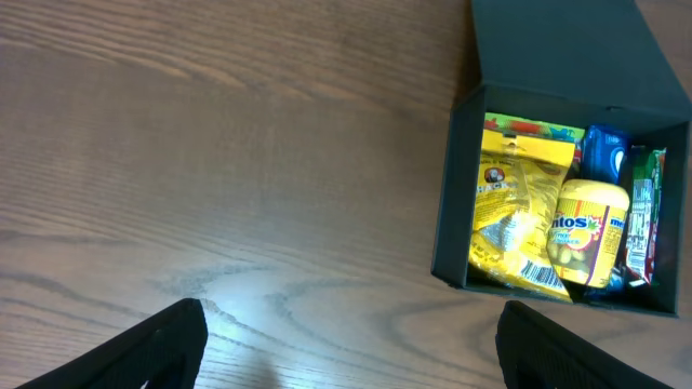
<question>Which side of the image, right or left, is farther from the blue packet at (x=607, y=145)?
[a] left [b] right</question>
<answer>[a]</answer>
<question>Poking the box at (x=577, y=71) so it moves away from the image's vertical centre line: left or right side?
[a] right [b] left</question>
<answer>[b]</answer>
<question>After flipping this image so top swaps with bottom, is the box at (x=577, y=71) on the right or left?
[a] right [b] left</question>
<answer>[a]</answer>
